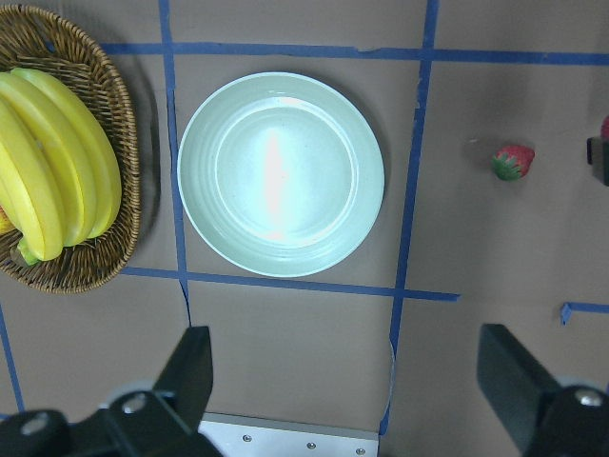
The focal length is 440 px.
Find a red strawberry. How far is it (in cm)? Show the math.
Position in the image: (512, 161)
Endpoints: (492, 162), (531, 162)
Size in the image = 531 - 492 = 39 px
Actual size ≈ 3.2 cm
Distance from the camera = focal length * actual size / size in the image = 440 * 3.2 / 39 = 36.1 cm
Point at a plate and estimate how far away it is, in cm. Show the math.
Position in the image: (282, 178)
Endpoints: (206, 100), (354, 248)
Size in the image = sqrt((354 - 206)^2 + (248 - 100)^2) = 209 px
Actual size ≈ 19.6 cm
Distance from the camera = focal length * actual size / size in the image = 440 * 19.6 / 209 = 41.3 cm
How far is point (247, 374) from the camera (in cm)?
53.0
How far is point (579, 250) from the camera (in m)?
0.435
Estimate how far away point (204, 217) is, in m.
0.447
